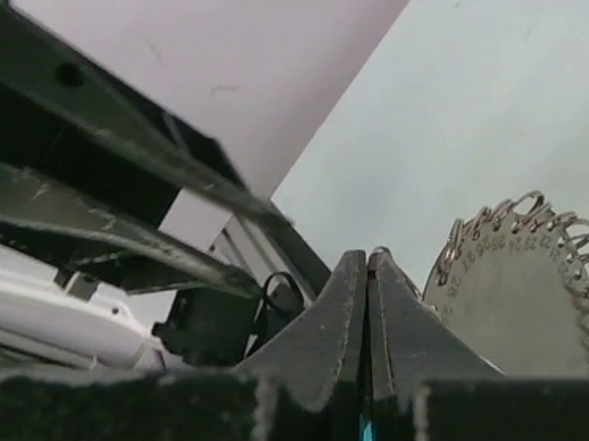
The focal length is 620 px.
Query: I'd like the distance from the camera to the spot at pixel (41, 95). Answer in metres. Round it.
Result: 0.20
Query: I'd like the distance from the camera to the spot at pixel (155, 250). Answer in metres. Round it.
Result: 0.20
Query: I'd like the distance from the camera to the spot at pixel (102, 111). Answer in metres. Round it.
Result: 0.20
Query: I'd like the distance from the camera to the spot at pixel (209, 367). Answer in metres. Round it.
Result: 0.53
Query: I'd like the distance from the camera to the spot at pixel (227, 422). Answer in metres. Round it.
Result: 0.03
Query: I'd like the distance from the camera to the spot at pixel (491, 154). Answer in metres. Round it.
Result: 0.54
